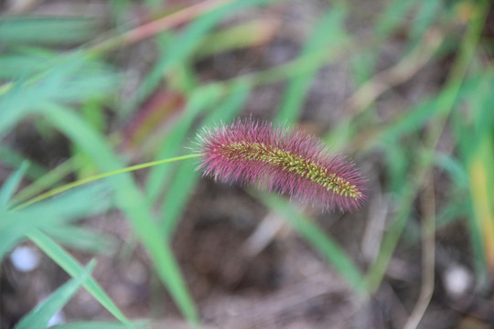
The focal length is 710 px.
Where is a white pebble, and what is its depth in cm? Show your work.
Position in the image: (457, 280)
Endpoints: (455, 297), (458, 265)
Span in pixels = sqrt((458 - 455)^2 + (297 - 265)^2) = 32 px
Physical span: about 1.3 cm
Depth = focal length * physical span / span in pixels = 710 * 1.3 / 32 = 28.8 cm
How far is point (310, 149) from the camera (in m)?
0.183
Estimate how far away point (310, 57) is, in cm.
27.8
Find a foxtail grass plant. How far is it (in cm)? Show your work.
Position in the image: (263, 165)
Endpoints: (16, 206), (359, 174)
Span in pixels = sqrt((359 - 16)^2 + (206 - 174)^2) = 344 px
Physical span: about 8.9 cm
Depth = focal length * physical span / span in pixels = 710 * 8.9 / 344 = 18.4 cm
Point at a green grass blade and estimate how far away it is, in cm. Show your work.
Position in the image: (128, 203)
Endpoints: (62, 108), (198, 322)
Span in pixels = sqrt((198 - 62)^2 + (322 - 108)^2) = 254 px
Physical span: about 8.3 cm
Depth = focal length * physical span / span in pixels = 710 * 8.3 / 254 = 23.2 cm
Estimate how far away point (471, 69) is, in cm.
28.3
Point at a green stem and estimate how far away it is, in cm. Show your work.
Position in the image: (99, 177)
Endpoints: (13, 210), (199, 153)
Span in pixels = sqrt((199 - 13)^2 + (210 - 153)^2) = 195 px
Physical span: about 5.6 cm
Depth = focal length * physical span / span in pixels = 710 * 5.6 / 195 = 20.4 cm
